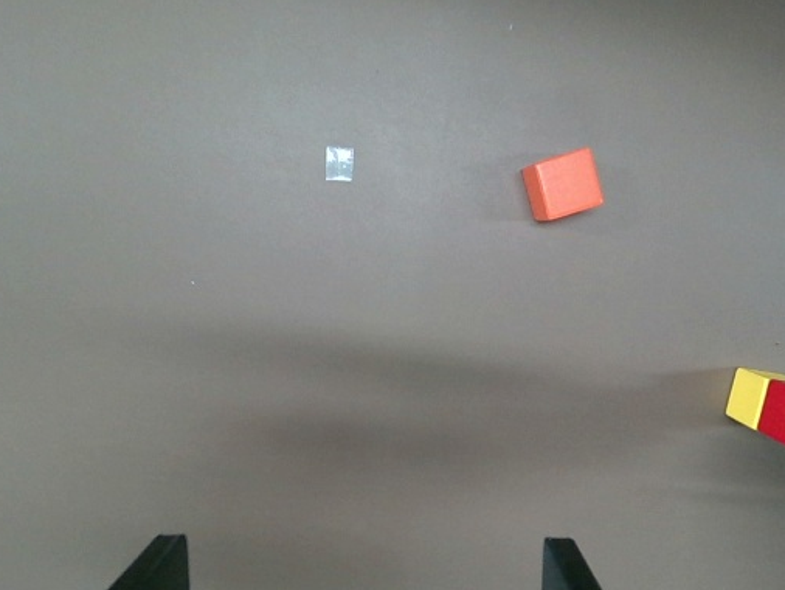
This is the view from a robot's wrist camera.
Input: If a detector's box slid from the orange cube at [563, 183] onto the bright yellow matte cube at [750, 385] by mistake, did it slide right or left?
Output: right
Input: A person stands across from the camera looking straight at it. To that person, is the orange cube at [563, 183] on the left or right side of the bright yellow matte cube at [750, 385]?
Output: right
